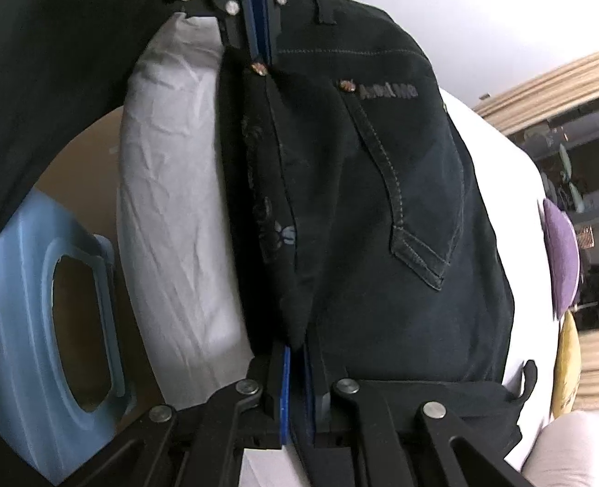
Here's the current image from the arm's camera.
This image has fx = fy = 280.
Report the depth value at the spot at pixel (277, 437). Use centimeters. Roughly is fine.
7 centimeters

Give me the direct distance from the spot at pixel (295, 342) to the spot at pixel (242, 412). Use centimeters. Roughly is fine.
5 centimeters

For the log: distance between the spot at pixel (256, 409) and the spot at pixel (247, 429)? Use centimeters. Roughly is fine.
1 centimeter

